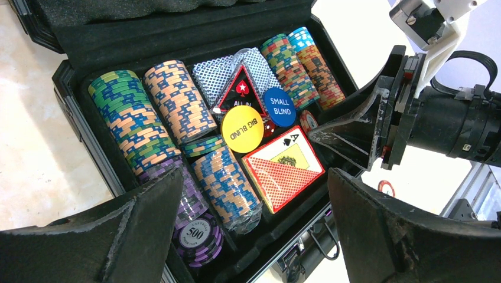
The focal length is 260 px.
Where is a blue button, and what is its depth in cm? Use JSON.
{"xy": [279, 103], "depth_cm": 29.4}
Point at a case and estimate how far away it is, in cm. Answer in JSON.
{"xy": [133, 35], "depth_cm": 19.8}
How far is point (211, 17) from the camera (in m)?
0.245
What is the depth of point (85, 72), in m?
0.185
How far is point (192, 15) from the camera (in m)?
0.235
